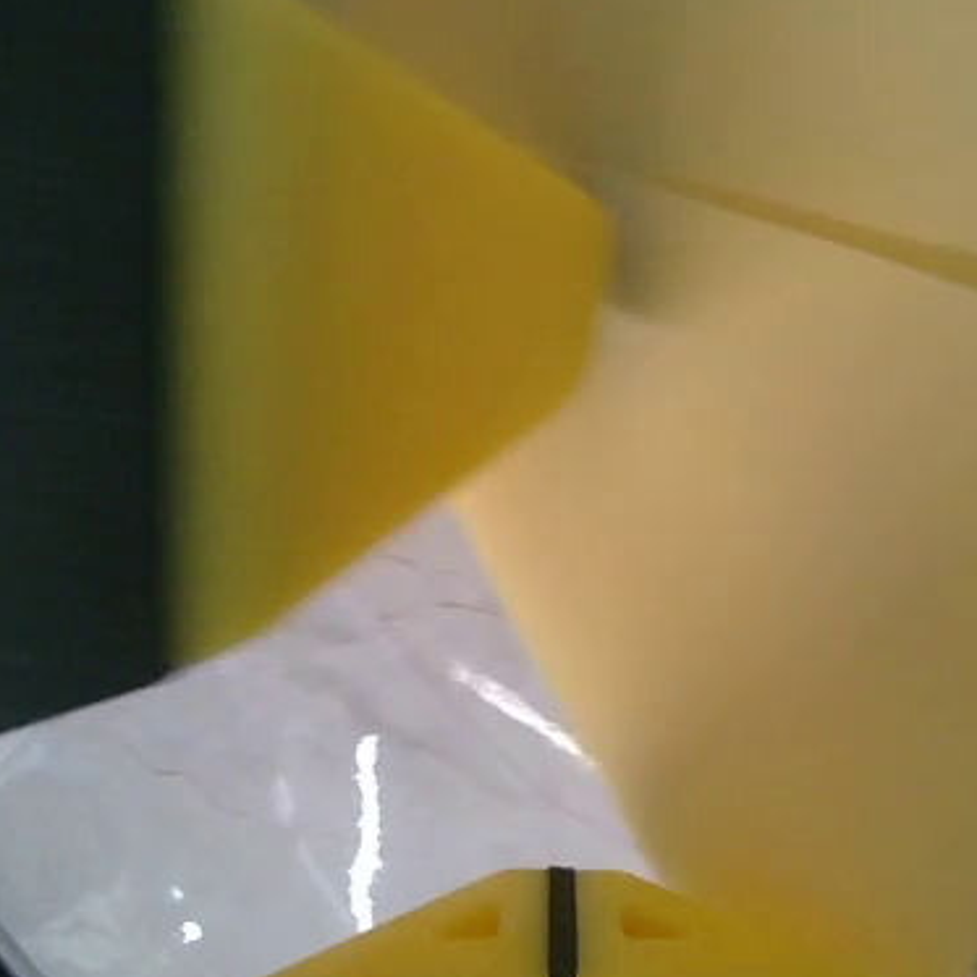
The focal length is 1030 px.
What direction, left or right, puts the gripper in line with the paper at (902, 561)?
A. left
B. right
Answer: B
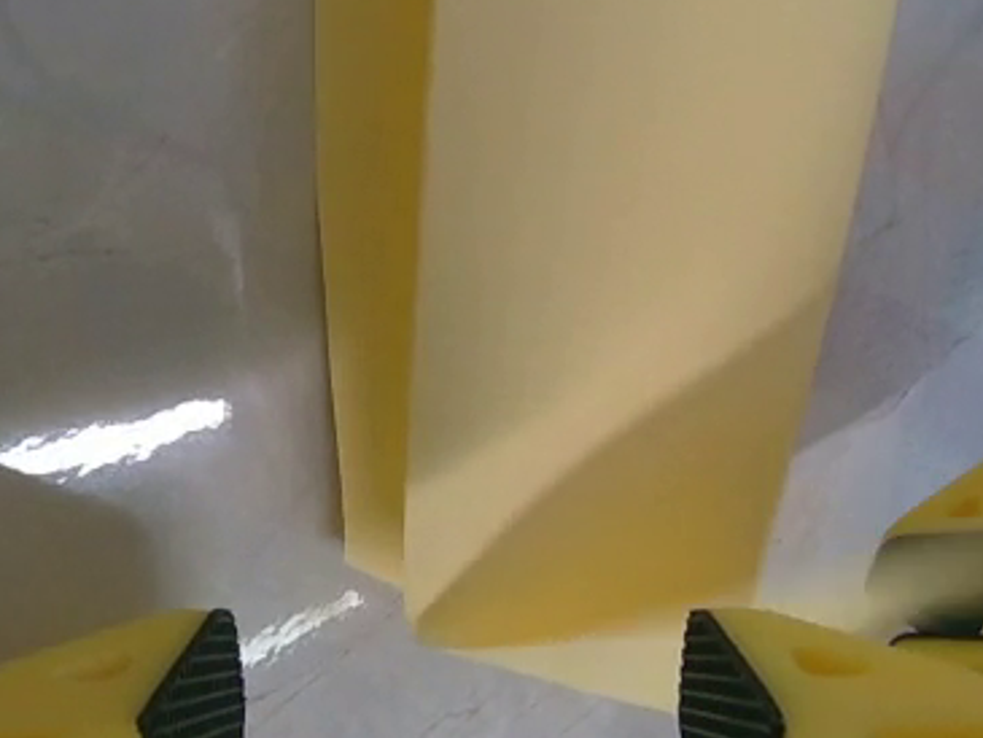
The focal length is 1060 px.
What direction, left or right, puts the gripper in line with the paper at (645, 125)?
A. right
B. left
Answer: A
